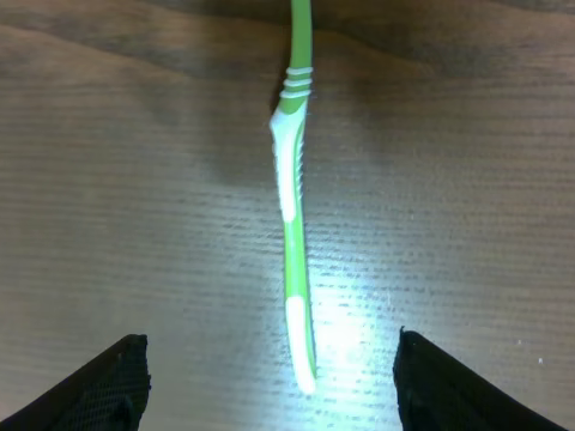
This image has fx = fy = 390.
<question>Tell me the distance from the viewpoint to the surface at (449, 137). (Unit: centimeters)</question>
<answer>about 13.6cm</answer>
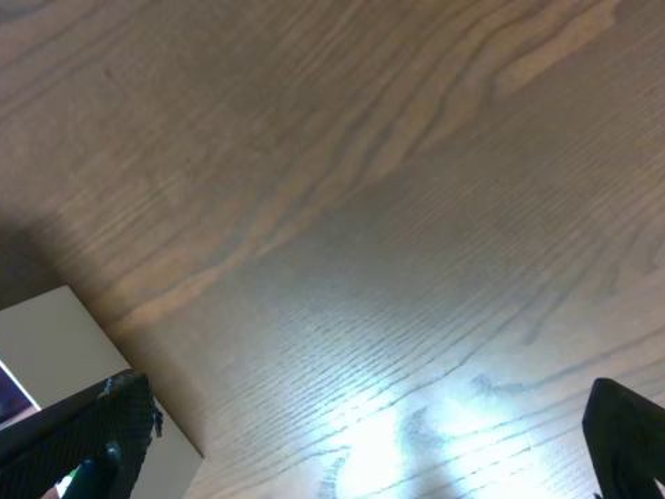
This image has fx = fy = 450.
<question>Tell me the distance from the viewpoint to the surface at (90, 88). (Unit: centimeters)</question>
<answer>about 35.0cm</answer>
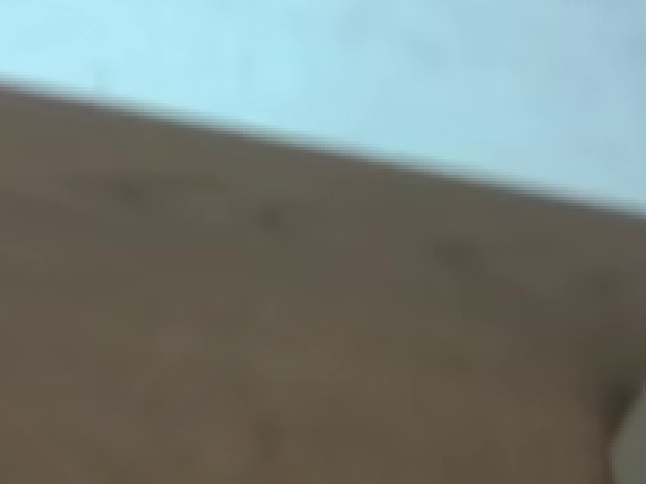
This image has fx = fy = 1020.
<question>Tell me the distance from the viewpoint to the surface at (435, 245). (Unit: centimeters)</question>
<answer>about 60.8cm</answer>
